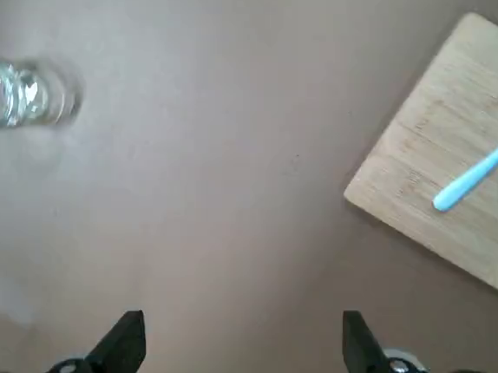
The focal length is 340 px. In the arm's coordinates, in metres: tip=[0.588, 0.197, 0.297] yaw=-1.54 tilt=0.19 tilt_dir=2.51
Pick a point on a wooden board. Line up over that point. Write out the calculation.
Wooden board: pixel (481, 83)
Spot straight below the gripper: (285, 179)
Gap right in the image ≈ 0.215 m
Gap up in the image ≈ 0.115 m
Image right, in the arm's axes = (cos(yaw), sin(yaw)) = (cos(-1.54), sin(-1.54)) = (0.031, -1.000)
Image up, in the arm's axes = (-sin(yaw), cos(yaw)) = (1.000, 0.031)
Move = gap right · image right + gap up · image up = 0.215 · (0.031, -1.000) + 0.115 · (1.000, 0.031) = (0.122, -0.211) m
Goal = tip + move = (0.588, 0.197) + (0.122, -0.211) = (0.710, -0.014) m
Length of the move = √(0.122² + (-0.211)²) = 0.244 m
Lined up to begin with (within 0.02 m)? 0.244 ≥ 0.02, so no
